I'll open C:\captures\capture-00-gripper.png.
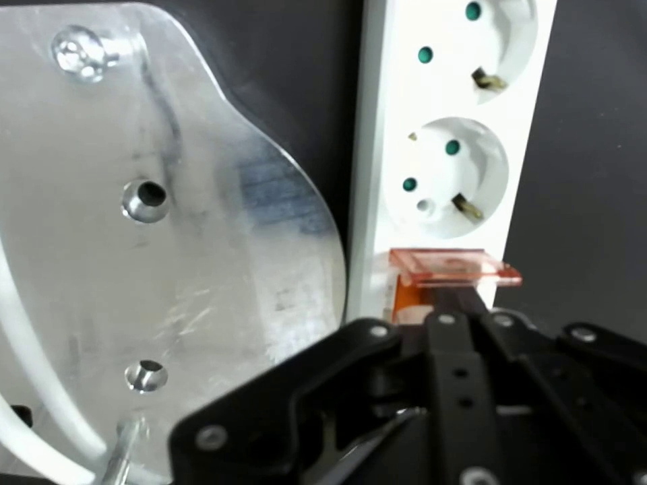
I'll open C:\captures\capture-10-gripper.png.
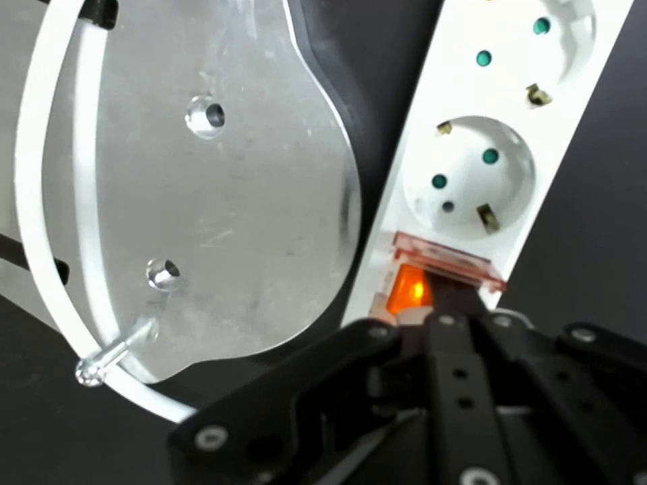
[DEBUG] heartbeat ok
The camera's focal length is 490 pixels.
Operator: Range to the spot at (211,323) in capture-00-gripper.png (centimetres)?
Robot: ~19.2 cm
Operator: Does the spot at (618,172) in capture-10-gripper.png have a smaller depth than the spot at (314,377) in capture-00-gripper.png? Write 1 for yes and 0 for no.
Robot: 0
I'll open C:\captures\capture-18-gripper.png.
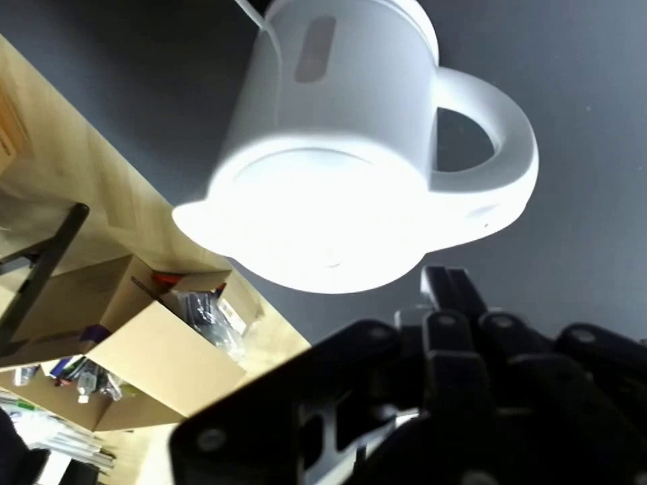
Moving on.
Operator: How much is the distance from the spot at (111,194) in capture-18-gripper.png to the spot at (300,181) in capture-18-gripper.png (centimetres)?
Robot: ~159.0 cm
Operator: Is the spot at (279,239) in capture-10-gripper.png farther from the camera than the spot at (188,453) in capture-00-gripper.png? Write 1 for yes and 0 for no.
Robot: 1
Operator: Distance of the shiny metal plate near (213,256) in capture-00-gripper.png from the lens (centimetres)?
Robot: ~18.1 cm
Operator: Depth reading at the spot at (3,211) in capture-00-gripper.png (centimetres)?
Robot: ~16.9 cm
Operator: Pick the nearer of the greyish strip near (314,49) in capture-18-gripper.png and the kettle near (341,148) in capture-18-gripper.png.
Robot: the kettle
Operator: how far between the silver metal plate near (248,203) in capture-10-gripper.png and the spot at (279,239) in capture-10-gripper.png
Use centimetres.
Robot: ~1.9 cm
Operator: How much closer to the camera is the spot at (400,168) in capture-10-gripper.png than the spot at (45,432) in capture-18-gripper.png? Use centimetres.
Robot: 303.9 cm
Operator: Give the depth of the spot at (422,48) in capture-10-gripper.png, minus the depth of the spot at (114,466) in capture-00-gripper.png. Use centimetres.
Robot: -2.9 cm
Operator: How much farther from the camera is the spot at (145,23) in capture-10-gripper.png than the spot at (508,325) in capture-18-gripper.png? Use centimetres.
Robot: 6.2 cm
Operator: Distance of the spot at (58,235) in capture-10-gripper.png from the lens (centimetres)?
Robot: ~22.2 cm
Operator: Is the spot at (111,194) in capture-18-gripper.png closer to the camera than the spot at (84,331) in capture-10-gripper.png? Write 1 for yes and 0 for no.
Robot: 0
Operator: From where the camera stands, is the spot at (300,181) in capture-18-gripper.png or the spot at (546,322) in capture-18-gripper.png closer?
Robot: the spot at (300,181) in capture-18-gripper.png
